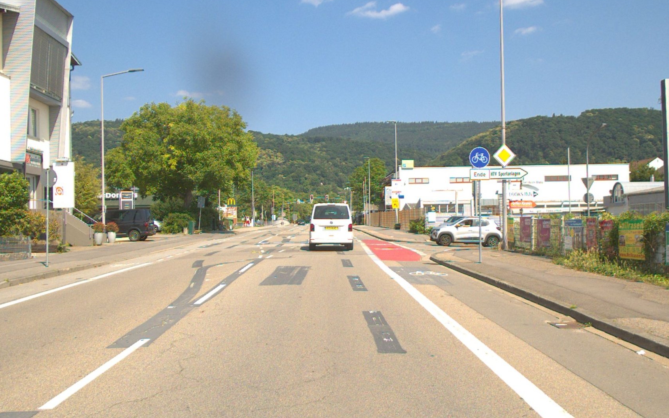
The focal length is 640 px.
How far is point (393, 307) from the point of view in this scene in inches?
425

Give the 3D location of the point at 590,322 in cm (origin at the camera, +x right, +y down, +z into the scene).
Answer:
(369, 156, 915)

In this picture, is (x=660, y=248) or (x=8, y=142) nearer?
(x=660, y=248)

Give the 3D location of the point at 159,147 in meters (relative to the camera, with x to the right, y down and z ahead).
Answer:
(-14.95, -5.00, 54.43)

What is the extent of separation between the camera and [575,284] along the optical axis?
41.1ft

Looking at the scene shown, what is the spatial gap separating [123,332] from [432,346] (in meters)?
4.19

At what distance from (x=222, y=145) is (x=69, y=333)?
153 feet

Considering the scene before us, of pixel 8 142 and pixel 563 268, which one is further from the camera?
pixel 8 142

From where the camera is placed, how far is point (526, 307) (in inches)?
429

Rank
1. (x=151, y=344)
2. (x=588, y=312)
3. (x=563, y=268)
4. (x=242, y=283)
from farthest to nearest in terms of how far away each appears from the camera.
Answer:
(x=563, y=268)
(x=242, y=283)
(x=588, y=312)
(x=151, y=344)

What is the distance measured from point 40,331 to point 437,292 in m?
7.31

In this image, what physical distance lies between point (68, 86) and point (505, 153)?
27.1m

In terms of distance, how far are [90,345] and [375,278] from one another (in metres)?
8.74

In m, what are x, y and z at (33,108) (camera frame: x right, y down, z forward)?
(-16.78, -5.33, 35.52)

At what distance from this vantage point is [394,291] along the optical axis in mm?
12970

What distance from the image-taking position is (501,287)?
1375cm

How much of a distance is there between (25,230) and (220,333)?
928 inches

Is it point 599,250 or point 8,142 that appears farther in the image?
point 8,142

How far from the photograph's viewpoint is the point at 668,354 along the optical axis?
7087mm

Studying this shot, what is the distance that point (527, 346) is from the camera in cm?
759

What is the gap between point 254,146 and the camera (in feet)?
201

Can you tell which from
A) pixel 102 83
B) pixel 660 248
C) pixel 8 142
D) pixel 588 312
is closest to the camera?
pixel 588 312

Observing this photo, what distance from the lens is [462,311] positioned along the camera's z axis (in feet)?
33.7
